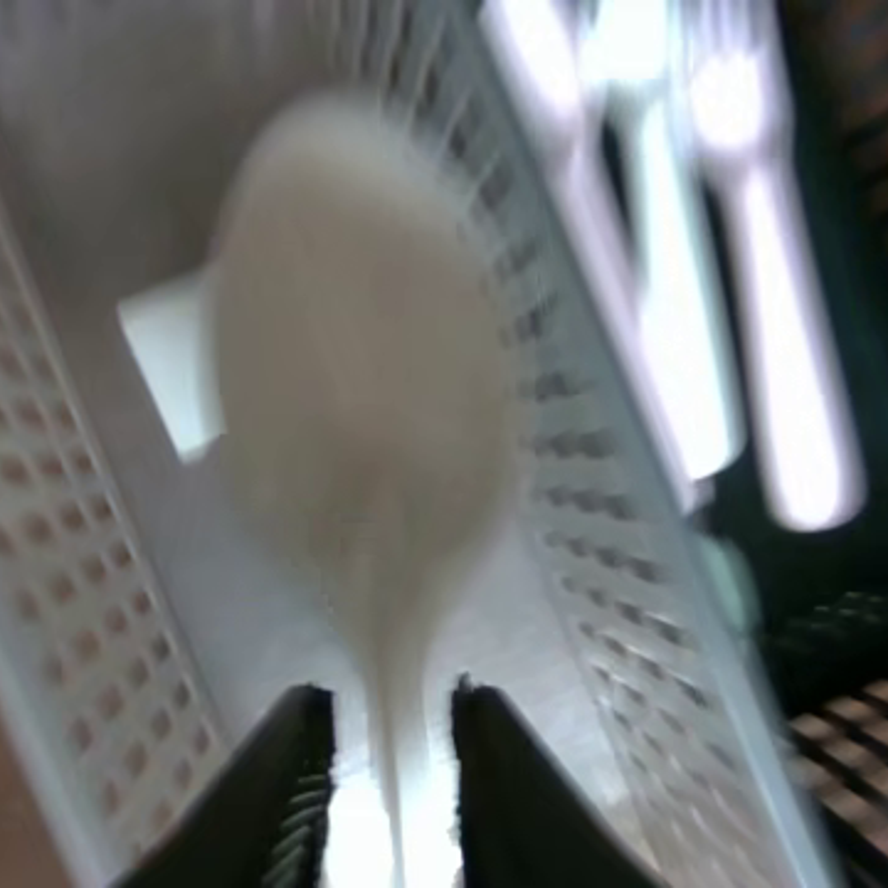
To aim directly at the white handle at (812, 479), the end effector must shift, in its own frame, down.
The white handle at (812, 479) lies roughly 192 mm from the fingertips.
